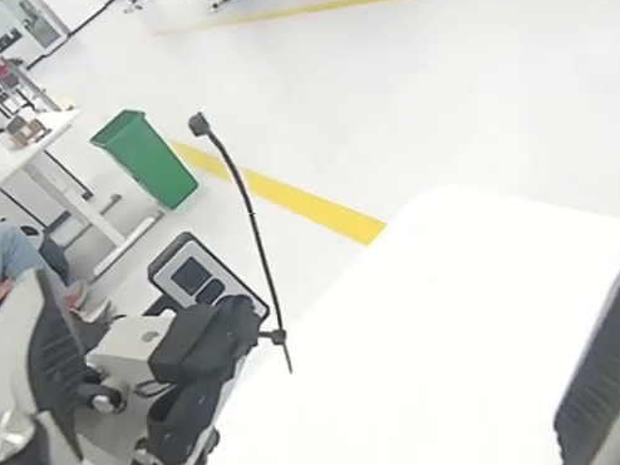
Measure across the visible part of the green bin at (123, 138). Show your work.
True size: about 49.7 cm
Edge pixels: (111, 121), (186, 197)
Size in pixels = sqrt((186 - 111)^2 + (197 - 121)^2) = 107 px
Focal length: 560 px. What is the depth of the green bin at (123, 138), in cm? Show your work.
Depth = focal length * true size / size in pixels = 560 * 49.7 / 107 = 260.1 cm
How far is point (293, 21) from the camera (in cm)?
394.9
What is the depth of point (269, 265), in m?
1.98
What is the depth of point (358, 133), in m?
2.33
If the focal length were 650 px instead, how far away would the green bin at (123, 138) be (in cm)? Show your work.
Depth = focal length * true size / size in pixels = 650 * 49.7 / 107 = 301.9 cm
